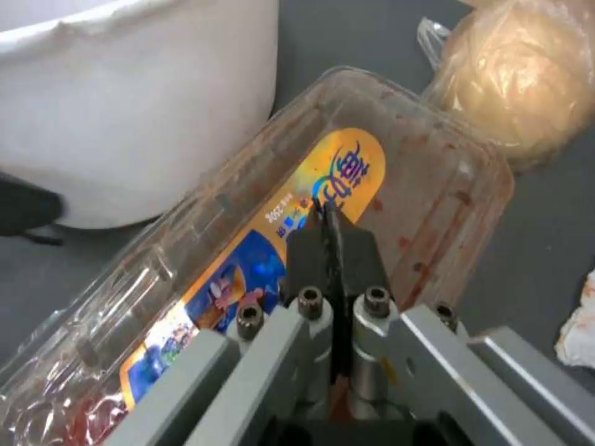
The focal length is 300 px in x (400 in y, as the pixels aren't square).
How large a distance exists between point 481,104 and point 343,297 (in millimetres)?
124

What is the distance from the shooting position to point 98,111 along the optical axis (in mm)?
127

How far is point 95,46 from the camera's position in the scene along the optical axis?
0.358 feet

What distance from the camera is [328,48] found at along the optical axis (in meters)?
0.256

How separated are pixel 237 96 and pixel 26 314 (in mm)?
142

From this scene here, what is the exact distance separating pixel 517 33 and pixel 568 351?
11.3 cm

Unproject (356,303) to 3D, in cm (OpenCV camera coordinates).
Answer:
(1.9, 2.0, 9.6)

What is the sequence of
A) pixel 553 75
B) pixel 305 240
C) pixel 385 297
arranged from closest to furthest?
1. pixel 385 297
2. pixel 305 240
3. pixel 553 75

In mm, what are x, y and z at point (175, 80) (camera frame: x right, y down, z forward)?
(-55, -47, 137)

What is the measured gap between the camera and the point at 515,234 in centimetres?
14.9

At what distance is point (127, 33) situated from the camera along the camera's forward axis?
0.112 meters

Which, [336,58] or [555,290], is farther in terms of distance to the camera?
[336,58]

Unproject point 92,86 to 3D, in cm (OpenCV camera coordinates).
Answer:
(-8.1, -4.0, 11.9)

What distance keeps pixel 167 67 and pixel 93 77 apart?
0.028 m

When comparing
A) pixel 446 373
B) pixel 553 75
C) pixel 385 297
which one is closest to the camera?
pixel 446 373

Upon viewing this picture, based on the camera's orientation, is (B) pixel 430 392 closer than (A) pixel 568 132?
Yes

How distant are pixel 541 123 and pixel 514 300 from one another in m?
0.075

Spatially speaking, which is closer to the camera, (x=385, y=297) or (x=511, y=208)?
(x=385, y=297)

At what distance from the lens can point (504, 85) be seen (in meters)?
0.155

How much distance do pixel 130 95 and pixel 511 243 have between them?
18.3 cm

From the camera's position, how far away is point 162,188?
0.553 feet

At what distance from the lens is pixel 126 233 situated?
0.586 ft

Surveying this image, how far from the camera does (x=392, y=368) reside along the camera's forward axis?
88 millimetres
